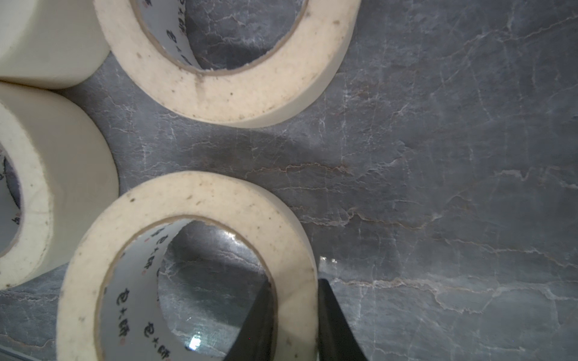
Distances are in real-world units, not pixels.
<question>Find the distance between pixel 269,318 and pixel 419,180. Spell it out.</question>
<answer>Ten centimetres.</answer>
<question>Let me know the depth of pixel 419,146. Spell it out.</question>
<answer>Eleven centimetres.</answer>
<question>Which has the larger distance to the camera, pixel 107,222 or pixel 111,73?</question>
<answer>Pixel 111,73.</answer>
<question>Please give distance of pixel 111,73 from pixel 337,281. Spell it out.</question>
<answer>Nineteen centimetres.</answer>
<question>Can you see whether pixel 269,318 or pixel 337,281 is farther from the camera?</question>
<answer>Pixel 337,281.</answer>
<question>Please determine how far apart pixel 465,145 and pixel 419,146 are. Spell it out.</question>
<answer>Two centimetres.</answer>
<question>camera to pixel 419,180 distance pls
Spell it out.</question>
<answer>Twelve centimetres.</answer>
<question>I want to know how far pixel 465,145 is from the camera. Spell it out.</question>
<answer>Eleven centimetres.</answer>
